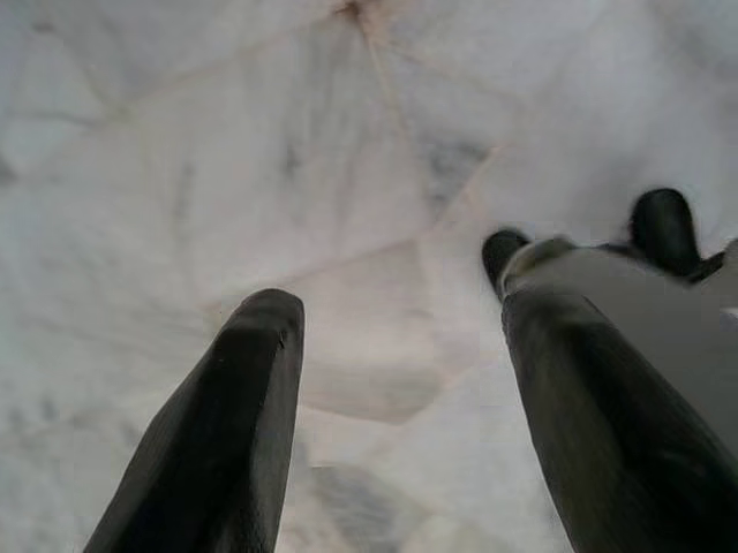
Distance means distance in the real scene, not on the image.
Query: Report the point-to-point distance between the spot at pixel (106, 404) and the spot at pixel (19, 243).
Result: 32.5 cm
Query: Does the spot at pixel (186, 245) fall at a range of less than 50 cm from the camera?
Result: no
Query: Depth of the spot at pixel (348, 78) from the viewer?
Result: 61.6 cm
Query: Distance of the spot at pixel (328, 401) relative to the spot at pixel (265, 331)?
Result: 64.7 cm
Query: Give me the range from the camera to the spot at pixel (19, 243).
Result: 82.3 cm
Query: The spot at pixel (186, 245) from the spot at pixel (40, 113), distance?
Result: 37.2 cm
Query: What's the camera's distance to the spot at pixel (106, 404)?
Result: 81.1 cm
